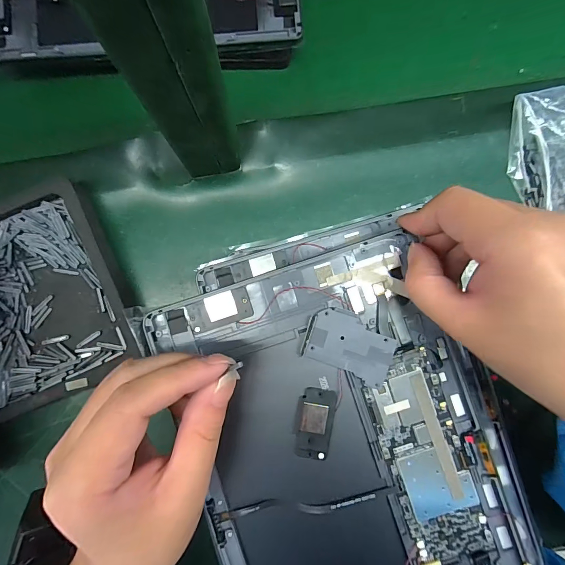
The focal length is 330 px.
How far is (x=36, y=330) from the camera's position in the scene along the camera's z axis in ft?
0.857

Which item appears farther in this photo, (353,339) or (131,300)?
(131,300)

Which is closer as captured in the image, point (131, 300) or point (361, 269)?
point (361, 269)

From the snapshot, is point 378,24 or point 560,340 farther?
point 378,24

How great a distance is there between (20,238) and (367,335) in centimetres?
26.8

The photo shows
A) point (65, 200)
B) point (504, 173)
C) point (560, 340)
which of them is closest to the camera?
point (560, 340)

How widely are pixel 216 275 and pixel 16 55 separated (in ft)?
0.821

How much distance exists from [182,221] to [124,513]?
0.205 metres

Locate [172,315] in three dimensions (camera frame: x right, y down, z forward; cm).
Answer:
(-6.6, 2.0, 19.7)

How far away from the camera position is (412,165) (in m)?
0.280

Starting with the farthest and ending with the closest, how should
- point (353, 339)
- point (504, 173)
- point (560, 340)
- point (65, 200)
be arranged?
point (504, 173), point (65, 200), point (353, 339), point (560, 340)

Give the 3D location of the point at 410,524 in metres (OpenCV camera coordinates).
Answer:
(0.074, 0.141, 0.193)

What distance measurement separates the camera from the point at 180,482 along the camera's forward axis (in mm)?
144

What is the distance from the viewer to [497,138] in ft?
0.935

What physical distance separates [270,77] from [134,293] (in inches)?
8.65

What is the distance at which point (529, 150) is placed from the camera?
0.914 feet

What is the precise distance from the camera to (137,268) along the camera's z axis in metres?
0.275

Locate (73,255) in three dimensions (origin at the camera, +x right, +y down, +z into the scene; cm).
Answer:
(-16.4, -2.1, 26.0)

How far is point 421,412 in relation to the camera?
0.634ft

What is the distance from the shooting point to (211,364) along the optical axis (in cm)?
14.7

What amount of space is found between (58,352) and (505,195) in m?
0.387

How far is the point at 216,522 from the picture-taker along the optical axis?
194mm

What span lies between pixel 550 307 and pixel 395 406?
0.098 metres
